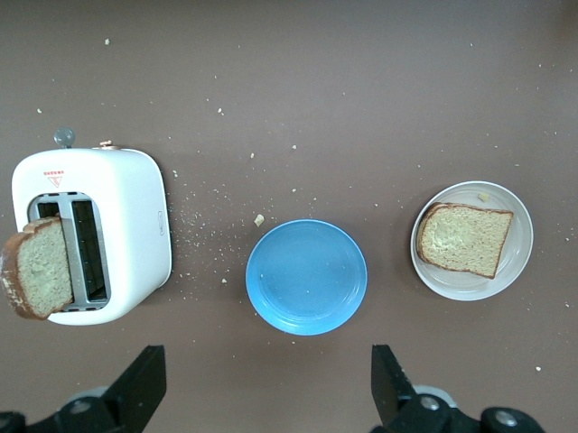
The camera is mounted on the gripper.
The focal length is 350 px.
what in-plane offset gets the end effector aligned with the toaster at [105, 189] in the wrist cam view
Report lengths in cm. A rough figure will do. left: 21, up: 8
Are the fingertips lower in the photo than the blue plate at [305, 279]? yes
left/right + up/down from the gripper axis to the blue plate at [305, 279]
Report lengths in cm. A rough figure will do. right: 3, down: 7
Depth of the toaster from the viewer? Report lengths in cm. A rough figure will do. 41
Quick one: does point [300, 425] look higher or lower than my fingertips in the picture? lower
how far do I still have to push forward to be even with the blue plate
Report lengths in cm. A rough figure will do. 42
